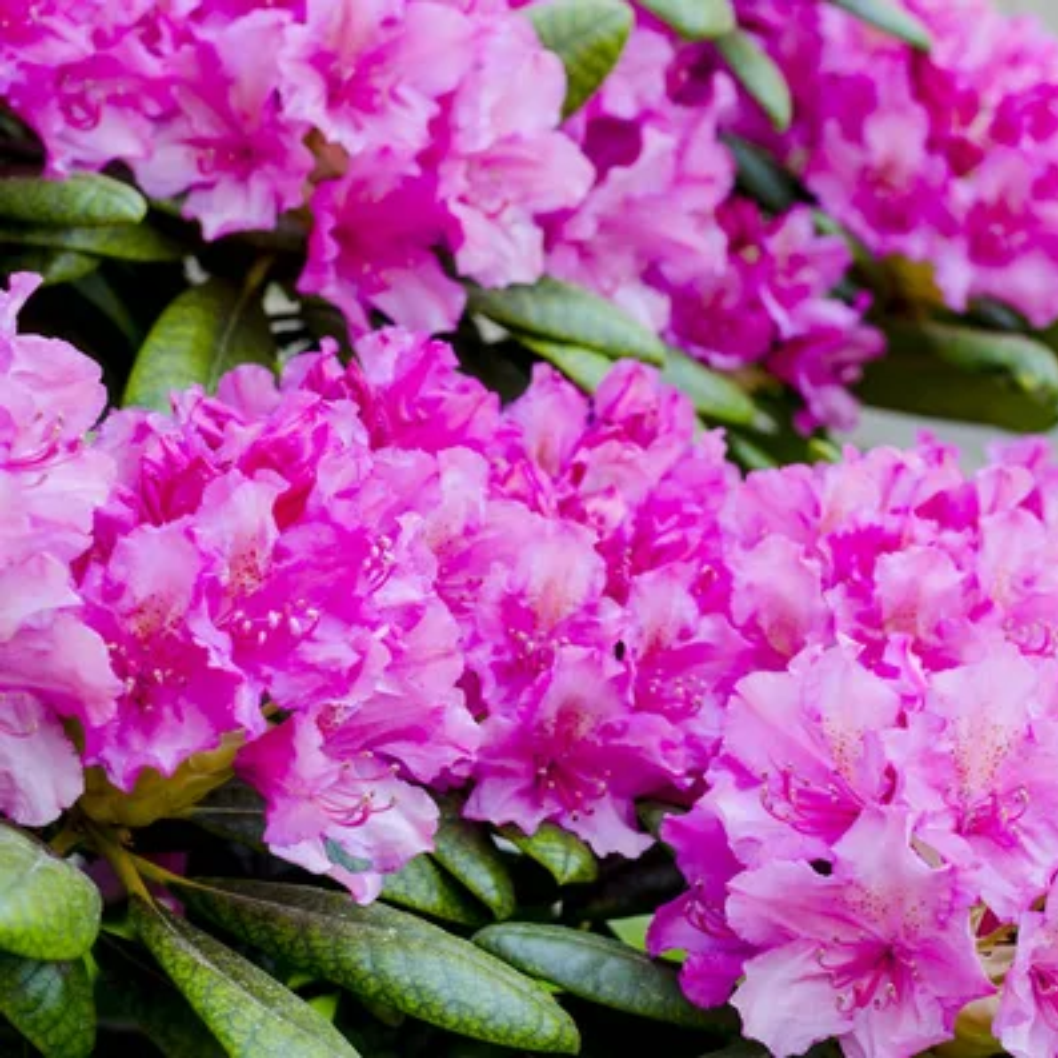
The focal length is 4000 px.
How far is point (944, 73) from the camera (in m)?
1.422
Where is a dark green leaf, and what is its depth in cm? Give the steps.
Location: (600, 971)
Edge pixels: (483, 931), (736, 1024)
Apparent span = sqrt((736 - 483)^2 + (1024 - 931)^2) = 270 px
Physical span ≈ 7.2 cm
Depth = focal length * physical span / apparent span = 4000 * 7.2 / 270 = 106.7 cm
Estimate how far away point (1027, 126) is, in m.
1.413
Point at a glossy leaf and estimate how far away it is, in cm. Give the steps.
Location: (390, 960)
Edge pixels: (187, 886), (576, 1035)
Apparent span = sqrt((576 - 187)^2 + (1035 - 886)^2) = 417 px
Physical span ≈ 10.7 cm
Depth = focal length * physical span / apparent span = 4000 * 10.7 / 417 = 102.6 cm
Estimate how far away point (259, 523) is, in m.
1.008
